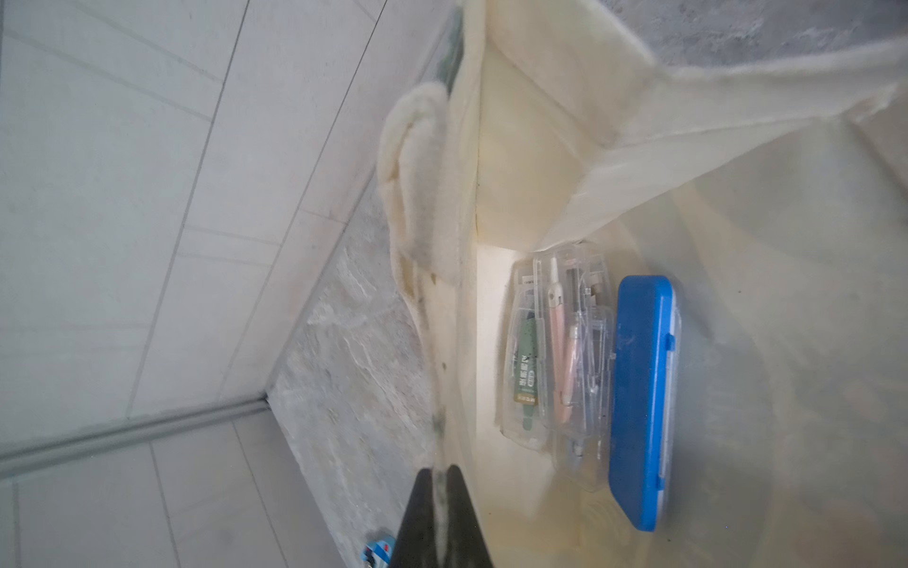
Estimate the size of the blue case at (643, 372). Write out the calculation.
True size: about 18.0 cm
Endpoints: (635, 527), (649, 276)
Size in the image = sqrt((649 - 635)^2 + (527 - 276)^2) = 251 px
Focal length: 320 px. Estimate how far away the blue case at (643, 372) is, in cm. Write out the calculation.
Distance from the camera = focal length * true size / size in the image = 320 * 18.0 / 251 = 22.9 cm
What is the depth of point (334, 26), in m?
0.340
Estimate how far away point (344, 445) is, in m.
0.484
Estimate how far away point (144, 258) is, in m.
0.377
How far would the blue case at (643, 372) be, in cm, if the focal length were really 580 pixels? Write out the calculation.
Distance from the camera = focal length * true size / size in the image = 580 * 18.0 / 251 = 41.6 cm
